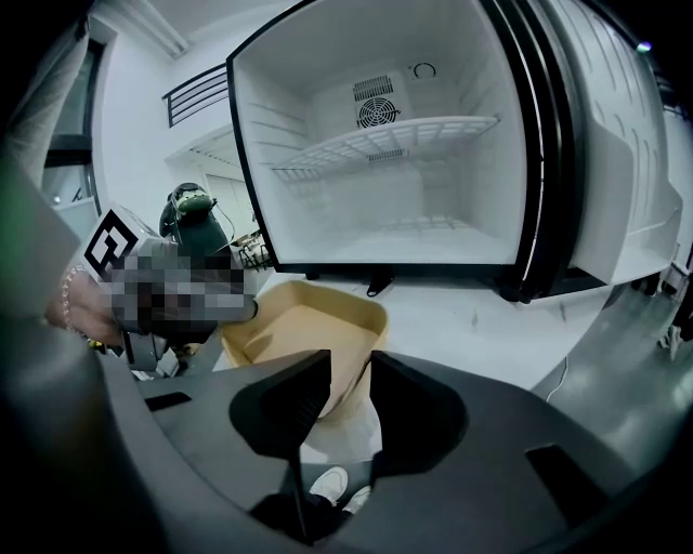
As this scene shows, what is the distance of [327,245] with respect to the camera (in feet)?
1.028

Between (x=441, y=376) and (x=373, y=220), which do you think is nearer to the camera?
(x=441, y=376)

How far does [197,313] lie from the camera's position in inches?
4.81

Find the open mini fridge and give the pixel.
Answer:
(326, 66)

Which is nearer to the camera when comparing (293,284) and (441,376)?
(441,376)

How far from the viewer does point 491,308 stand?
0.540 feet

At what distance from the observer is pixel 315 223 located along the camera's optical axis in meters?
0.384

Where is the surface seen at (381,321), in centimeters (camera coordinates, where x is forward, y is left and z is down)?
(14.8, -3.2, 4.6)

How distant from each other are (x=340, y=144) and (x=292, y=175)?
13.8 cm

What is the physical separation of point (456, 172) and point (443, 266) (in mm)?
244

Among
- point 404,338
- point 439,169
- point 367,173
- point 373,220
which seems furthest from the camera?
point 373,220

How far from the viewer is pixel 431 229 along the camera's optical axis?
10.88 inches

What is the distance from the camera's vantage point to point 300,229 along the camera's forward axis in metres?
0.339

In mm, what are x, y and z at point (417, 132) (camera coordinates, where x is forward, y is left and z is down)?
(183, -102, -204)

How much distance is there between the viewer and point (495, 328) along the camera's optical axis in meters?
0.141

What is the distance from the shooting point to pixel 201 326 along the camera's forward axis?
0.425 feet

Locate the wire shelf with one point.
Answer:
(390, 142)

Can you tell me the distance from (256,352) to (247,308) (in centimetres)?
5.3

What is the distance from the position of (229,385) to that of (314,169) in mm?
426
